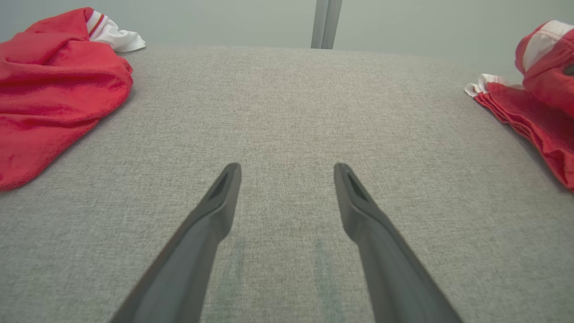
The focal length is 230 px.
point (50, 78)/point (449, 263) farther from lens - point (50, 78)
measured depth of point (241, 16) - 60 centimeters
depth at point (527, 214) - 17 centimeters
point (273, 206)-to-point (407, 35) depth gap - 53 centimeters
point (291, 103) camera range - 23 centimeters
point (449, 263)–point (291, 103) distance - 18 centimeters
